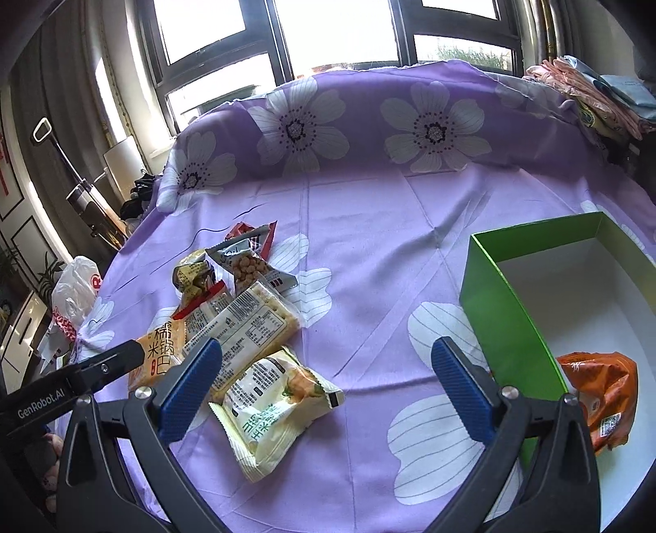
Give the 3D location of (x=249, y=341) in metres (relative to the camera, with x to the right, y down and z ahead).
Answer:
(-0.065, 0.060, 0.191)

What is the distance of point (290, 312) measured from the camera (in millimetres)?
210

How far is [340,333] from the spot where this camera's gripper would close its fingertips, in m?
0.08

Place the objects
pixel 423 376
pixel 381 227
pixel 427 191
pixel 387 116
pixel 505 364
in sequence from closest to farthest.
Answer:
pixel 505 364 → pixel 423 376 → pixel 381 227 → pixel 427 191 → pixel 387 116

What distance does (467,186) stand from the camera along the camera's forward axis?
0.32 m

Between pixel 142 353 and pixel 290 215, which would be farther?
pixel 290 215

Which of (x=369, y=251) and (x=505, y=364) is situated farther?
(x=369, y=251)

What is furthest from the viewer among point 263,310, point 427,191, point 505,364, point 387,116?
point 387,116

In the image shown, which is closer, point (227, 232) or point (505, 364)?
point (505, 364)

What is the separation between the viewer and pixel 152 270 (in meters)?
0.33

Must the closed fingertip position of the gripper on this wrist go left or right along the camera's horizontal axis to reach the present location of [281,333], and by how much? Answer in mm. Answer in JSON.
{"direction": "left", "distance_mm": 41}

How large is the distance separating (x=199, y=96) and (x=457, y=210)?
1320mm

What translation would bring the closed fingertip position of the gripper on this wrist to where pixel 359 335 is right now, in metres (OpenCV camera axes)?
(0.023, 0.019, 0.070)

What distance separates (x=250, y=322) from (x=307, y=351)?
5.3cm

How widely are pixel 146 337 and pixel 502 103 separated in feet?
2.31

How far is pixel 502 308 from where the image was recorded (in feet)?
0.41

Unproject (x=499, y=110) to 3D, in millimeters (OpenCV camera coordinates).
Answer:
(356, -328, 361)

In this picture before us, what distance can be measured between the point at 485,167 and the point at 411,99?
0.696 feet

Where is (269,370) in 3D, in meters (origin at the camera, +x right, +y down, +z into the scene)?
(-0.043, 0.072, 0.164)

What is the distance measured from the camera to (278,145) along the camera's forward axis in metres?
0.49

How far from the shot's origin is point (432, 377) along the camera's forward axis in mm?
157

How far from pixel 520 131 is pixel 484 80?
134mm

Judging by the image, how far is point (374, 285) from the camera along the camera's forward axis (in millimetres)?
234

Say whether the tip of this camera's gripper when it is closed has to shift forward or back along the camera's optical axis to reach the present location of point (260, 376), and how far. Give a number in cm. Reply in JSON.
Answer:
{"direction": "forward", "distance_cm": 3.2}

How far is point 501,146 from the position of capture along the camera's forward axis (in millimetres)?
378

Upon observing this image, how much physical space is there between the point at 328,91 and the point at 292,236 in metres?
0.35

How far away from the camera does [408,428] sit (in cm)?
13.5
